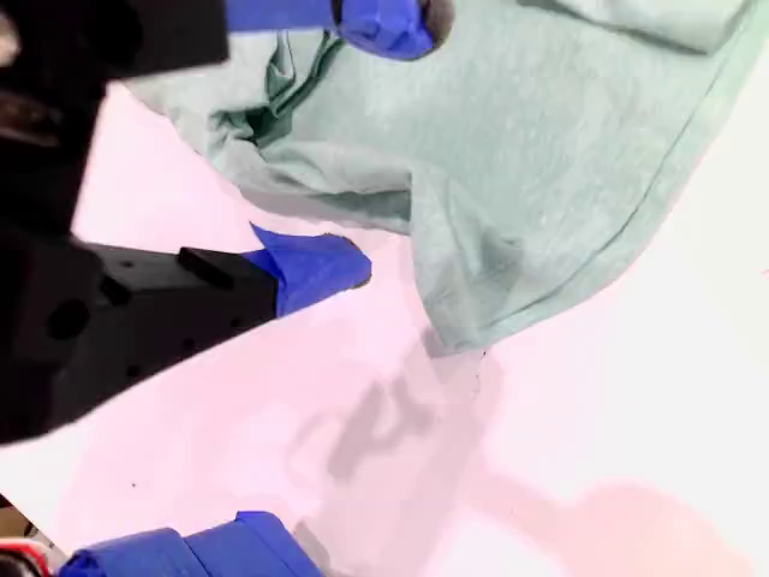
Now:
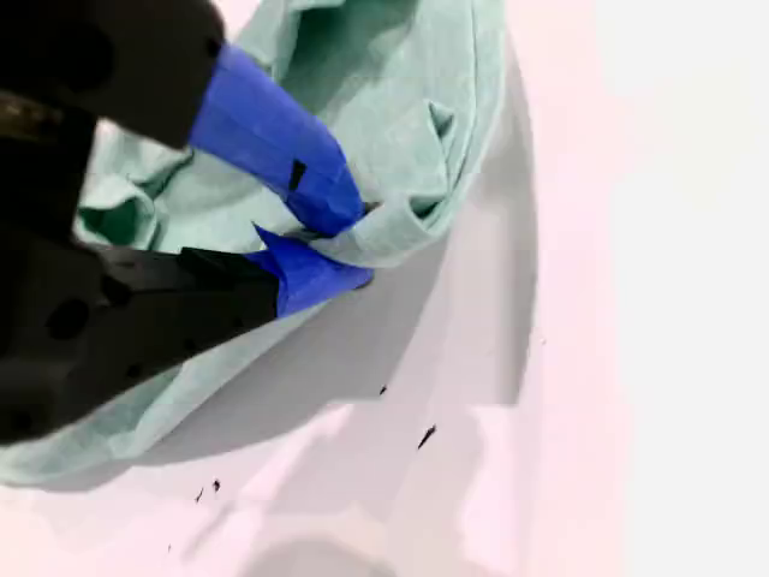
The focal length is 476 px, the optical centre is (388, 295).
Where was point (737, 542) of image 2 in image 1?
out of view
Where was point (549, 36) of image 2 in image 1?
out of view
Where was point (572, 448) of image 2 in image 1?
out of view
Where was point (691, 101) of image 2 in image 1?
out of view
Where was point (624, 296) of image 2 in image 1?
out of view
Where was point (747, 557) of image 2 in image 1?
out of view
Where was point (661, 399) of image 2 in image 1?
out of view
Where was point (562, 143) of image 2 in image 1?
out of view
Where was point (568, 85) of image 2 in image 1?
out of view
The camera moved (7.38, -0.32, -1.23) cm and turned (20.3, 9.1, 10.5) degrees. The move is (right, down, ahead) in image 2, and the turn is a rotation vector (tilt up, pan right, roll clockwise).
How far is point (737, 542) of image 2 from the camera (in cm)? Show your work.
Match in image 1: out of view, so can't triangulate
Estimated depth ~ 9.5 cm
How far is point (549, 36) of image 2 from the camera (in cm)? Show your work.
Match in image 1: out of view, so can't triangulate
Estimated depth ~ 13.3 cm
